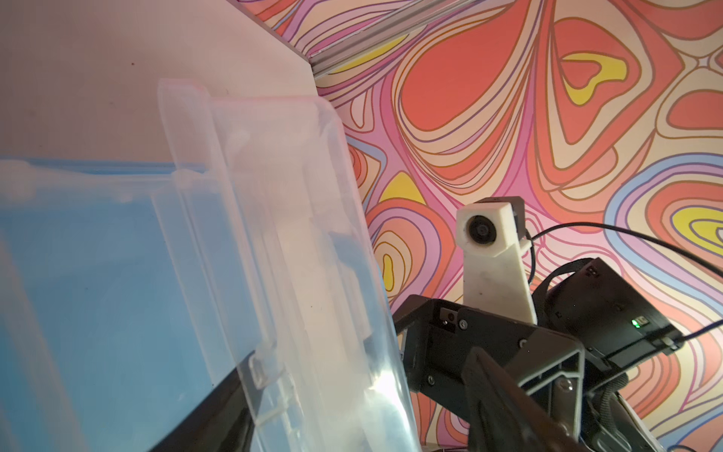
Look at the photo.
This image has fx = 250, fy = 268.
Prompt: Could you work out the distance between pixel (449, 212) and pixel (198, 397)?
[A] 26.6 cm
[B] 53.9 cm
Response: [B] 53.9 cm

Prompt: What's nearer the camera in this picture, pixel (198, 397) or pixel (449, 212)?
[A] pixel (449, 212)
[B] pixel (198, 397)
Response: [B] pixel (198, 397)

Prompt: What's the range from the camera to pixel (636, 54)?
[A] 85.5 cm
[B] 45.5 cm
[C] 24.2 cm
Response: [B] 45.5 cm

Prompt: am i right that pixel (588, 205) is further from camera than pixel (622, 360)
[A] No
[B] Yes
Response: [B] Yes

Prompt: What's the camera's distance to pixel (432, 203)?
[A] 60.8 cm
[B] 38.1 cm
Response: [A] 60.8 cm

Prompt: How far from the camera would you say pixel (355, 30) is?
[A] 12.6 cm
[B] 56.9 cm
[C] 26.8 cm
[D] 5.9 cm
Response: [B] 56.9 cm

